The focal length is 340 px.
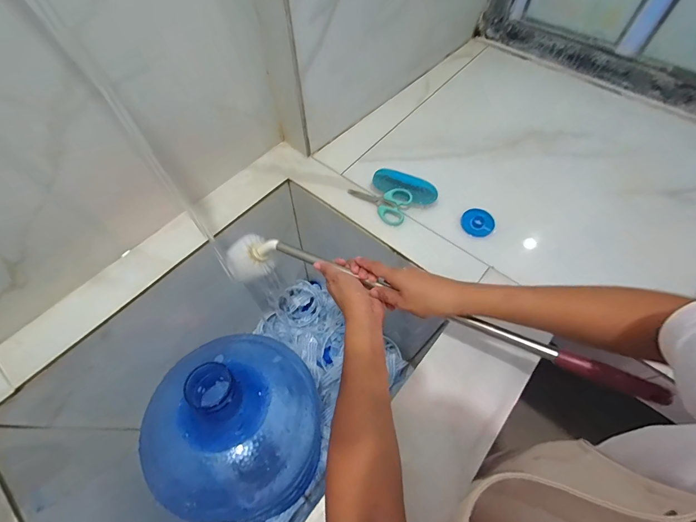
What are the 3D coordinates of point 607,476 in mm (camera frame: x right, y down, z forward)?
(188, 156, 244)

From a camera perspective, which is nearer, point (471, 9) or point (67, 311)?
point (67, 311)

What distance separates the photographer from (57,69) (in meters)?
0.387

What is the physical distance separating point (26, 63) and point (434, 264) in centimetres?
58.2

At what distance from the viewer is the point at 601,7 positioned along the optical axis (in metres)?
0.714

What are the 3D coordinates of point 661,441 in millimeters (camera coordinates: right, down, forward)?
(196, 113, 210)

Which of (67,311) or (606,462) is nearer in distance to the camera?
(606,462)

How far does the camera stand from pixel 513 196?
2.637 ft

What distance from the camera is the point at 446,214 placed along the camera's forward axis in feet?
2.058

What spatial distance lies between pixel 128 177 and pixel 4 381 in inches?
13.39

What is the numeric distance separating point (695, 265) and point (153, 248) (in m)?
1.007

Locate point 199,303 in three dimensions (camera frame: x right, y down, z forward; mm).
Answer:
(-349, 99, 789)

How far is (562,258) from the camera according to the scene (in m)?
0.816

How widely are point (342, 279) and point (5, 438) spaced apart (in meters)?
0.521

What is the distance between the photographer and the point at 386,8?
0.625m

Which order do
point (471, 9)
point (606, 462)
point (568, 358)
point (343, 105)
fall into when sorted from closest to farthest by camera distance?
point (606, 462) < point (568, 358) < point (343, 105) < point (471, 9)

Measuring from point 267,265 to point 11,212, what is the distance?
33.1cm

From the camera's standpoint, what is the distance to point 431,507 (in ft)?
1.324

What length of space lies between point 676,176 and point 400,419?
2.798 ft

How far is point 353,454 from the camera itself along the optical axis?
1.018 feet

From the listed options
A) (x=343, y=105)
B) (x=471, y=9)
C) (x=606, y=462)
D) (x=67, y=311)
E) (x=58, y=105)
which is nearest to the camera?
(x=606, y=462)

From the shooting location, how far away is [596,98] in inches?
31.65

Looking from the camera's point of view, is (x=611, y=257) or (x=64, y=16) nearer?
(x=64, y=16)
